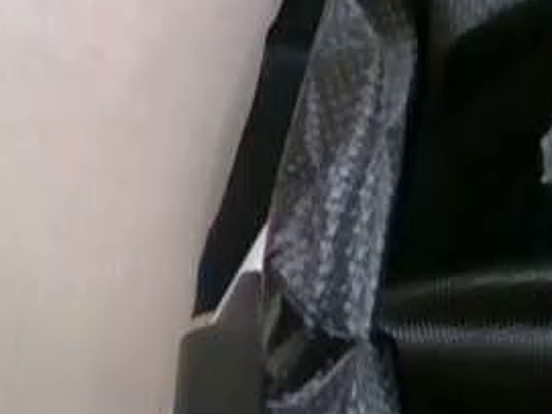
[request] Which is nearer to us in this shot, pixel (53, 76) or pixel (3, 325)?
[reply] Pixel (53, 76)
